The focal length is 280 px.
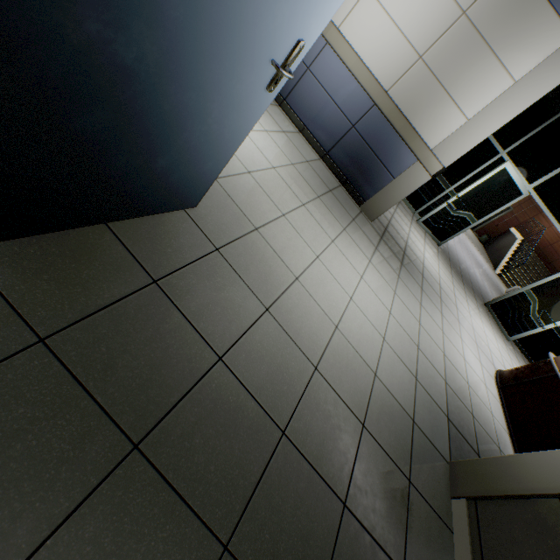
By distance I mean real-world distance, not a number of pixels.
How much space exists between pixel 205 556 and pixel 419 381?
2.36 meters

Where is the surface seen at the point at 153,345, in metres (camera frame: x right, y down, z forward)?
(-0.55, 0.29, 1.23)

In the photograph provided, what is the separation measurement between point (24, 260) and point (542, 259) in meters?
23.0

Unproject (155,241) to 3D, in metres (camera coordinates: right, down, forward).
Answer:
(-0.67, -0.21, 1.51)

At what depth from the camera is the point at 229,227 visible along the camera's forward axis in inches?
78.1

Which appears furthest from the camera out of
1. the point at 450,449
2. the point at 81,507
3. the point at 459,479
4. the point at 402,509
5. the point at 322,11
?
the point at 450,449

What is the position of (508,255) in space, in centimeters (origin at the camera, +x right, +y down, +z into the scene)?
(1178, -124, 1441)

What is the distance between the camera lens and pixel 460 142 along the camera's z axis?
11.3 feet

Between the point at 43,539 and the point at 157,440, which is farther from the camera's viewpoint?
the point at 157,440

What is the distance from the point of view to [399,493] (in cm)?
176

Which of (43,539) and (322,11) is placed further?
(322,11)

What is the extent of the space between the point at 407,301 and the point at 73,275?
349cm

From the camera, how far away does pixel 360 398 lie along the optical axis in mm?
1977

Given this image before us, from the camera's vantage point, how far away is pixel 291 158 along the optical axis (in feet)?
11.3

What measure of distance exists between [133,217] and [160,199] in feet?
0.54

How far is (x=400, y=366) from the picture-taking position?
2604 mm

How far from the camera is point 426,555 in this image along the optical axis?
1650mm

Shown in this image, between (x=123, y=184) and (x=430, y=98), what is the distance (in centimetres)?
381

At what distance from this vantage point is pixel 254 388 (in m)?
1.45

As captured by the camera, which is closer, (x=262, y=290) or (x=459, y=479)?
(x=262, y=290)

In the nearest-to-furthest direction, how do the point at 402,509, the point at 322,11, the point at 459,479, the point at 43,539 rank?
the point at 43,539
the point at 322,11
the point at 402,509
the point at 459,479

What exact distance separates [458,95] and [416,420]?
361cm

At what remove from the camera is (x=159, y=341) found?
4.10ft
